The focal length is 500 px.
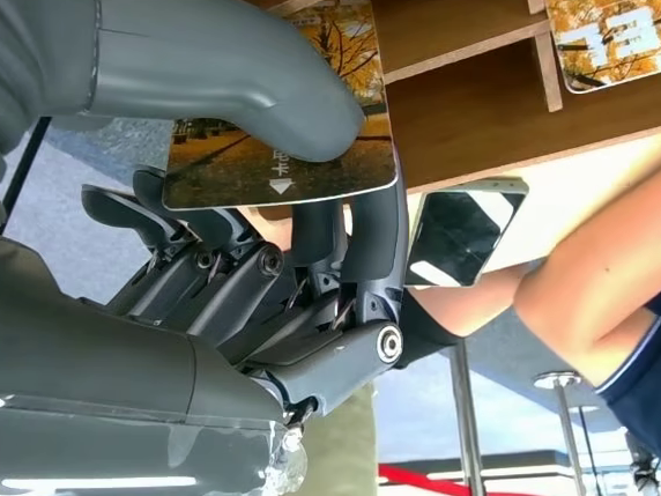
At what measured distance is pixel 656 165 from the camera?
328 millimetres

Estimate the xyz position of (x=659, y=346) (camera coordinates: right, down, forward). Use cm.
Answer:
(27.5, 8.2, 40.7)

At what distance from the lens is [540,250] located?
433 millimetres

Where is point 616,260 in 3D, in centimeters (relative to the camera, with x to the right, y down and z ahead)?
(21.4, 1.0, 36.5)

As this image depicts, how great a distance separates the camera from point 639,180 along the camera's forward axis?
342 millimetres

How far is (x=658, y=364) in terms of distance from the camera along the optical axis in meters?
0.409

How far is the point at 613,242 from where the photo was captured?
1.185 ft

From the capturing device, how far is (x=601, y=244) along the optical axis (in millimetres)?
370

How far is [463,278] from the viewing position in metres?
0.452

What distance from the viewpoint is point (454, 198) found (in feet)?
1.157

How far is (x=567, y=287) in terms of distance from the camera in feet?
1.328
